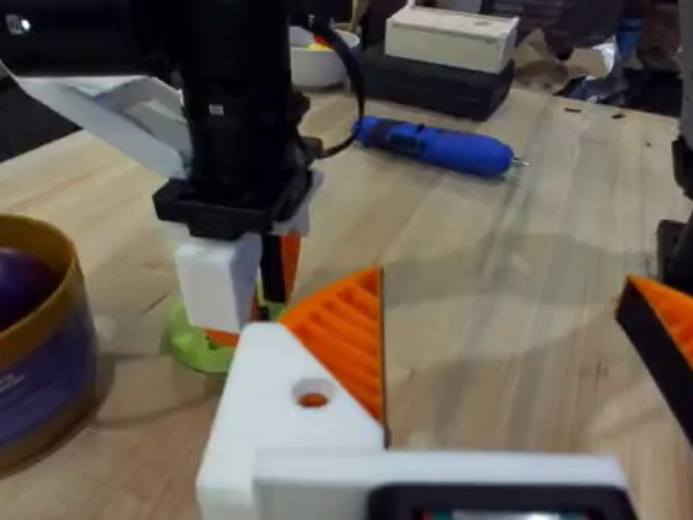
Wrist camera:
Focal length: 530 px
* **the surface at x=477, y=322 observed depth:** 16 inches
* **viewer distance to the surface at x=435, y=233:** 21 inches
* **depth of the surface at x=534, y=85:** 40 inches
